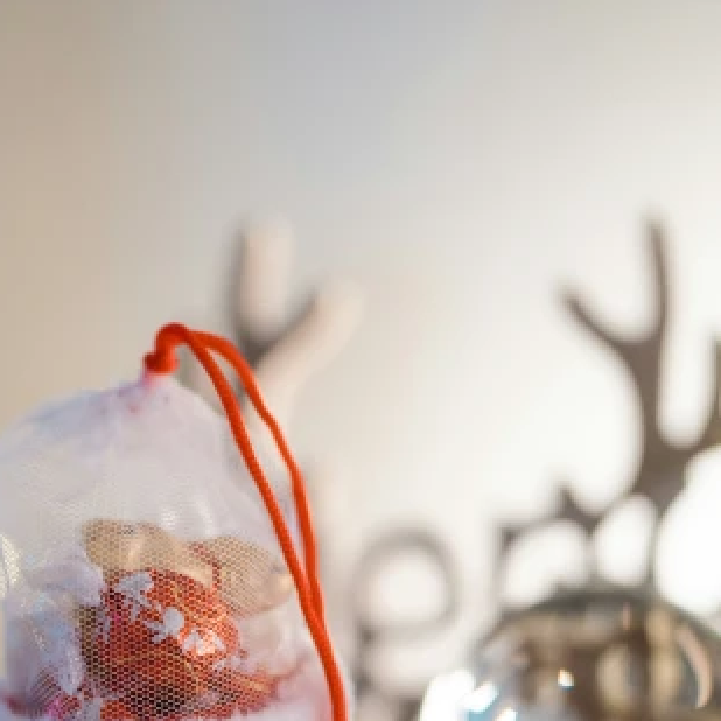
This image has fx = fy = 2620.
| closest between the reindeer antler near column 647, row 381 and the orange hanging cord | The orange hanging cord. |
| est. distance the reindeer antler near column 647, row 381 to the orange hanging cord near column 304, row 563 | 178 mm. |
